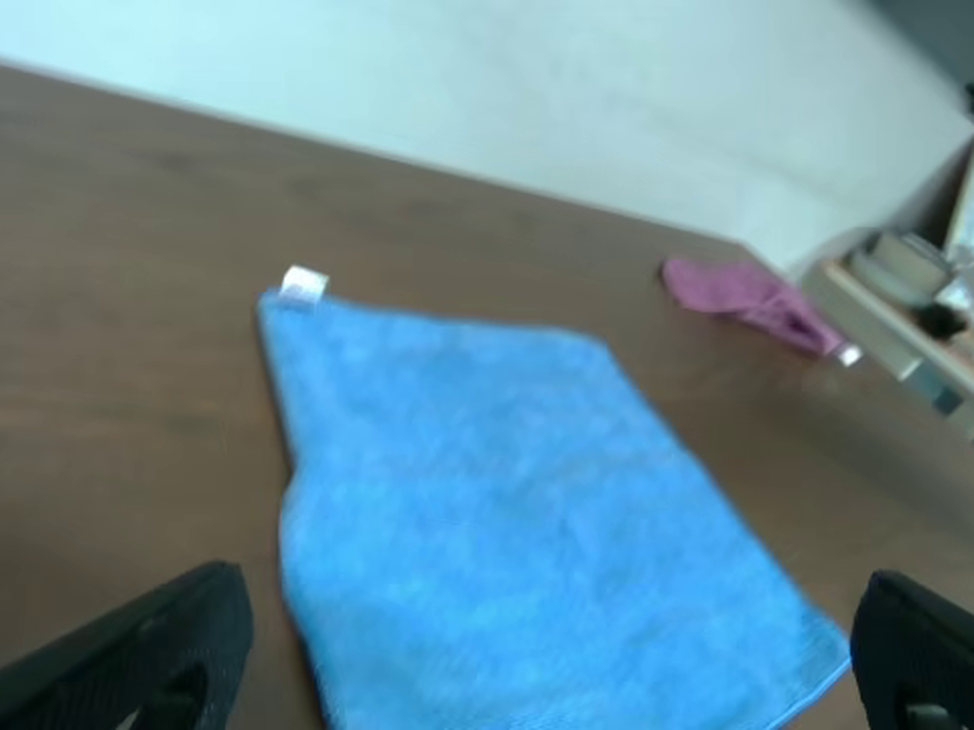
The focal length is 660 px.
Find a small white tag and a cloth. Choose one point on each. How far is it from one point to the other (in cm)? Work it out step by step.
Small white tag: pixel (305, 282), depth ≈ 39.1 cm
Cloth: pixel (737, 290), depth ≈ 74.7 cm
Gap in the image plane ≈ 36.1 cm
Depth gap = 74.7 − 39.1 = 35.6 cm
Total distance = √(gap in the image plane² + depth gap²) = √(36.1² + 35.6²) = 50.7 cm
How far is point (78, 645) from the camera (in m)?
0.07
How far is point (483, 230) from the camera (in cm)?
61.9
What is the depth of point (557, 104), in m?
0.74
